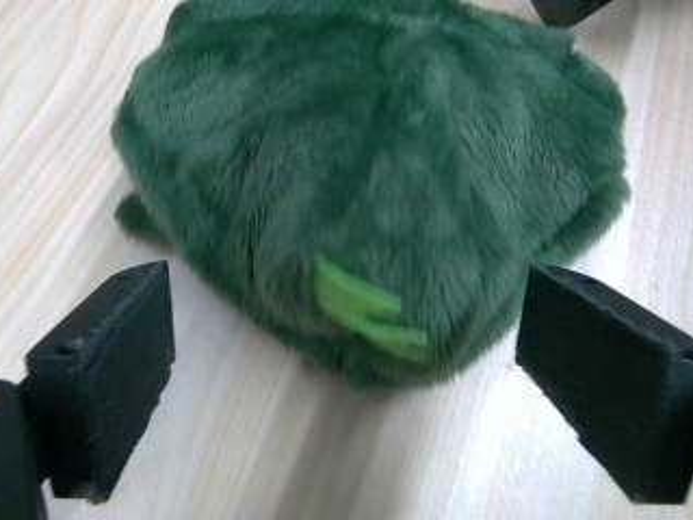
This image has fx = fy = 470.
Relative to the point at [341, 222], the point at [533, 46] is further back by 4.1 centimeters.
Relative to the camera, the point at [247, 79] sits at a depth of 14.4 centimeters.
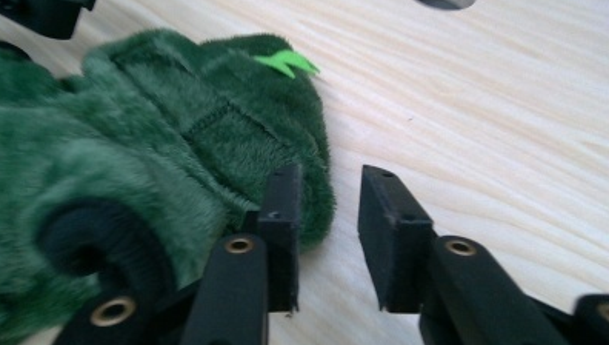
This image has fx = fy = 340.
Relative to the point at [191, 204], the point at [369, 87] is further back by 9.7 centimeters.
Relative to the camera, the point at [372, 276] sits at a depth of 8.9 centimeters.
